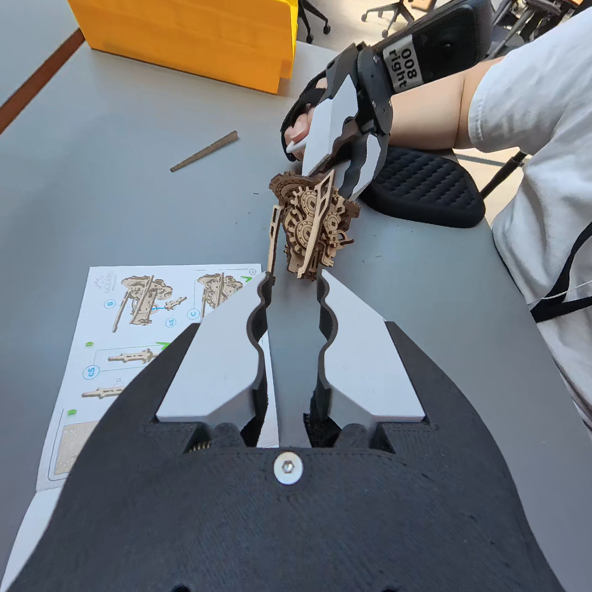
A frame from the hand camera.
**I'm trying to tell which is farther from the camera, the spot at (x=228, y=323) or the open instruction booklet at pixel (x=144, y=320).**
the open instruction booklet at pixel (x=144, y=320)

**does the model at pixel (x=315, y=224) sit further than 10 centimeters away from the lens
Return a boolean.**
true

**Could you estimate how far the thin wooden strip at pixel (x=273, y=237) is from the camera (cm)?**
~21.1 centimeters

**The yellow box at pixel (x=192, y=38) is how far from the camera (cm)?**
~33.0 centimeters

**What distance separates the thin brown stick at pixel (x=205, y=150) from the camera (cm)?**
~29.3 centimeters

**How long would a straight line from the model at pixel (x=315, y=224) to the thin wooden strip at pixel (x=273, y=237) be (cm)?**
~5.5 centimeters

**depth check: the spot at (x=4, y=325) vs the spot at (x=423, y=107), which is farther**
the spot at (x=423, y=107)

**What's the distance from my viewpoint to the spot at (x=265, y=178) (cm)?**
~29.8 centimeters

